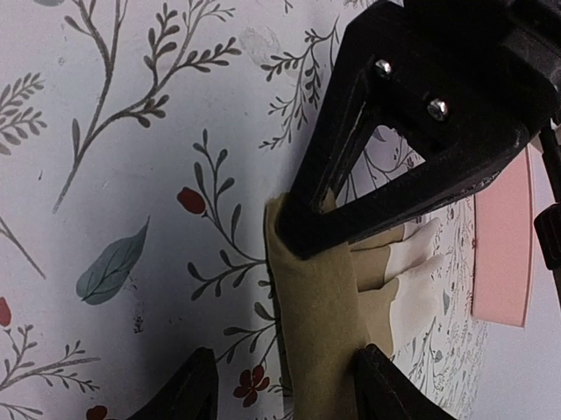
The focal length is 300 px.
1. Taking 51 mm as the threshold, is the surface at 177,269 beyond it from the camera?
yes
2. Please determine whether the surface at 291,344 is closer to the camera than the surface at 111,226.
no
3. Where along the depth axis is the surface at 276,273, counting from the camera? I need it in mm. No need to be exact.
about 108 mm
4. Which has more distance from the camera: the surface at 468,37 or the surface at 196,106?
the surface at 196,106
